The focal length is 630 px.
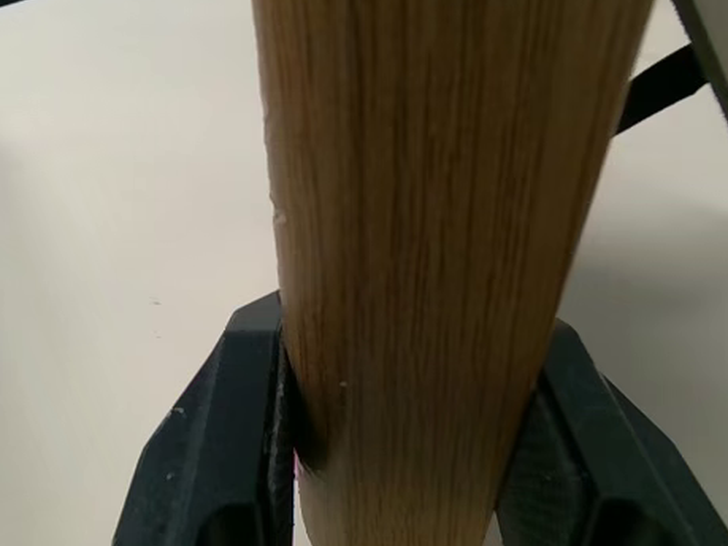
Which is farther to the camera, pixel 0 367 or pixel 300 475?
pixel 0 367

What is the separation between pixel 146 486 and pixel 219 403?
0.034 ft

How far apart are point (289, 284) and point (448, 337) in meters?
0.017

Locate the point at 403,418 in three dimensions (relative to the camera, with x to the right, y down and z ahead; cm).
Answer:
(0.4, 1.6, 7.0)

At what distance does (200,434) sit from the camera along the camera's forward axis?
6.2 centimetres

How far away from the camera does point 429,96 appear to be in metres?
0.054

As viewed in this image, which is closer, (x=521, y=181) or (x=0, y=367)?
(x=521, y=181)

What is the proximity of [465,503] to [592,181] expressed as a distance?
45mm

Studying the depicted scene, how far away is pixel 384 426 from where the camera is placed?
0.235ft

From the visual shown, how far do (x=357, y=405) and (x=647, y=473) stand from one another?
0.095 ft

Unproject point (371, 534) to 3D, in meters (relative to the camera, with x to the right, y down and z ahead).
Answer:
(0.001, 0.037, 0.090)

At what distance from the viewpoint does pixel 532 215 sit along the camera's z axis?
0.191 ft

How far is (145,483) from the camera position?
6.1 cm

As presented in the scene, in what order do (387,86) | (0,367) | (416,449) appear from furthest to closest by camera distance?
1. (0,367)
2. (416,449)
3. (387,86)

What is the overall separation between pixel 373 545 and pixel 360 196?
2.32 inches

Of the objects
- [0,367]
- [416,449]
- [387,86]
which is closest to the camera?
[387,86]

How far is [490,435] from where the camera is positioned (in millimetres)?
72

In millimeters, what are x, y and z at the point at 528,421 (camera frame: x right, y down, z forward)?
(18, 16, 71)

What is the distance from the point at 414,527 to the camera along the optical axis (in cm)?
8.8

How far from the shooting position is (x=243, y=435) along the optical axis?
62 millimetres

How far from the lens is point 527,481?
0.237 feet

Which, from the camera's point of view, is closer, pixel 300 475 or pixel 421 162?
pixel 421 162
